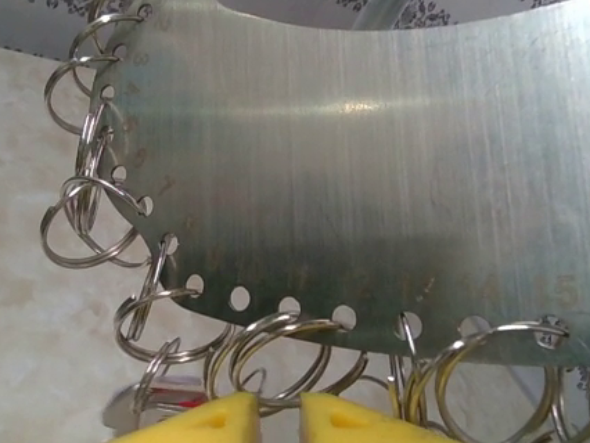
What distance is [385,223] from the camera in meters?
0.09

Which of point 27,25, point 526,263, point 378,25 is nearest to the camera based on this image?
point 526,263

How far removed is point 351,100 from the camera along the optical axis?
0.09m

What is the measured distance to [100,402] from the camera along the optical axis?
354mm

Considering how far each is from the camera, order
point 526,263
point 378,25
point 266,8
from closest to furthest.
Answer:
point 526,263
point 266,8
point 378,25

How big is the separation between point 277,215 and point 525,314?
4.3 cm

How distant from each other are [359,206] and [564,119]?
0.03m

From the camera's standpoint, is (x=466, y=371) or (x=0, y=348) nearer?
(x=0, y=348)

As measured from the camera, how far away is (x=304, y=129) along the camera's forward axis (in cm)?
9.7

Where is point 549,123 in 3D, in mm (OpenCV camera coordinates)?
(39, -15, 83)

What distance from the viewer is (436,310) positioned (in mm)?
87

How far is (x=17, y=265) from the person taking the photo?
1.305ft

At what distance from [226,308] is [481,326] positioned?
0.04 meters

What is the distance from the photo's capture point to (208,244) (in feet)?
0.33

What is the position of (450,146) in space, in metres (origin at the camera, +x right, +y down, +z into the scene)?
(0.025, -0.012, 0.088)

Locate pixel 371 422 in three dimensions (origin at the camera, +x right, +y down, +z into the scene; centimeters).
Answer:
(1.1, 2.9, 7.8)

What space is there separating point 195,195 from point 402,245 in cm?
3.9

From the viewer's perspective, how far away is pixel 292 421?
42.0 cm

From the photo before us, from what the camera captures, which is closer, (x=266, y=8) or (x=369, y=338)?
(x=369, y=338)

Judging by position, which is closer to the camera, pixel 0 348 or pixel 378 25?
pixel 0 348

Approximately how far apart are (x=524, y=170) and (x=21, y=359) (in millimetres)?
353

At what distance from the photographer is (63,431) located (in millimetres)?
328

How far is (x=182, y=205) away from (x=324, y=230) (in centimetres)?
2.8
